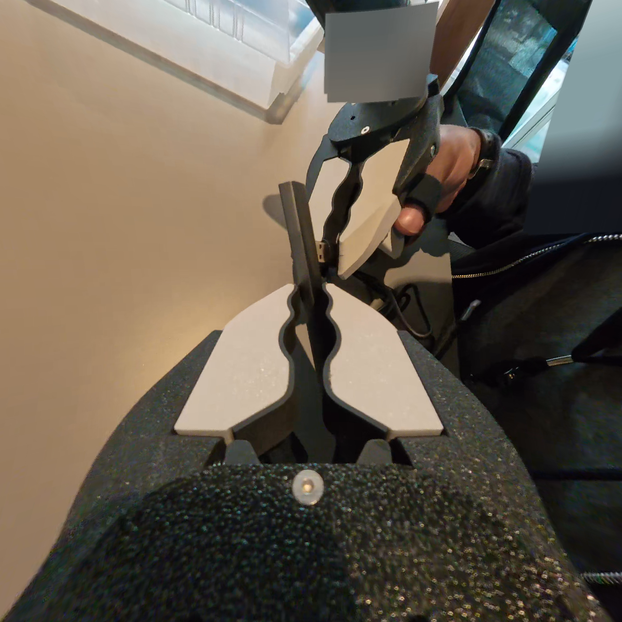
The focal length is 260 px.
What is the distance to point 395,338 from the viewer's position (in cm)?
9.0

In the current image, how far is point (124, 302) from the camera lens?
17.2 centimetres

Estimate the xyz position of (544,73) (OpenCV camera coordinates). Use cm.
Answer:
(57.2, -58.2, 63.8)

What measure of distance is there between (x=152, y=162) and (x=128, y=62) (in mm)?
148

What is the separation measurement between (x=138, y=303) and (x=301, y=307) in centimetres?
11.2

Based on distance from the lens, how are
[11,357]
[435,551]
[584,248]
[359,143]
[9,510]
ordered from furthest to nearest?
[584,248] → [359,143] → [11,357] → [9,510] → [435,551]

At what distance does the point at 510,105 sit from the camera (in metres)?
0.753

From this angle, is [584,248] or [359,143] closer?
[359,143]

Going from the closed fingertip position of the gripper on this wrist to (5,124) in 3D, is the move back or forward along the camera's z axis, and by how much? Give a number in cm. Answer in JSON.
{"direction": "forward", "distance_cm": 5.5}

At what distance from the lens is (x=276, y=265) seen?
0.224 meters

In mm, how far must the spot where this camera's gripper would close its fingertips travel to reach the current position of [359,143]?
121

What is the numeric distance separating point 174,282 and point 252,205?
0.106 metres

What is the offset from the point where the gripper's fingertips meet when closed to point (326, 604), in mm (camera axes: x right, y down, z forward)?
(3, 53, -106)

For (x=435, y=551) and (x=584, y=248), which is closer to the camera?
(x=435, y=551)

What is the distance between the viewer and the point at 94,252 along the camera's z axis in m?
0.179

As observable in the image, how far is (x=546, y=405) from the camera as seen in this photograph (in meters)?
0.187

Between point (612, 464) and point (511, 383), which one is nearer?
point (612, 464)

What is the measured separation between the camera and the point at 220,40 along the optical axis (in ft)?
0.876

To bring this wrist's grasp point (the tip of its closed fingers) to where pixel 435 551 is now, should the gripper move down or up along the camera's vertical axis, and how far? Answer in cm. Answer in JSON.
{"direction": "down", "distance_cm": 5.0}

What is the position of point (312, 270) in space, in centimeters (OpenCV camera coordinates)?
(0.1, -2.1, 13.3)

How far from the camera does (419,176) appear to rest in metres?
0.161

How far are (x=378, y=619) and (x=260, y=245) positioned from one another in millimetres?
223

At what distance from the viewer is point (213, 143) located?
26.3 cm

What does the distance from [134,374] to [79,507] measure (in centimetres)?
12.3

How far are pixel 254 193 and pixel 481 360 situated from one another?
0.264 m

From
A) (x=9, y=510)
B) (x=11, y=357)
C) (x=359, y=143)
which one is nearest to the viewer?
(x=9, y=510)

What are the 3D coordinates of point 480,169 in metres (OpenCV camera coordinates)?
(0.152, -0.127, 0.234)
